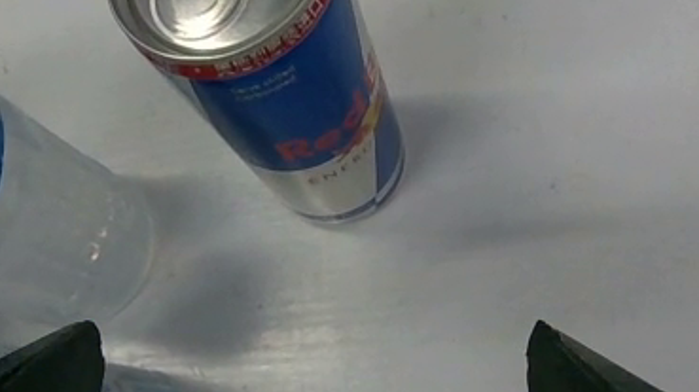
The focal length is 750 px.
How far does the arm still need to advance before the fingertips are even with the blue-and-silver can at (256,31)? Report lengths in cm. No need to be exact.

6

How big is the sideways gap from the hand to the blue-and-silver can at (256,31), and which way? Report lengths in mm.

left by 13

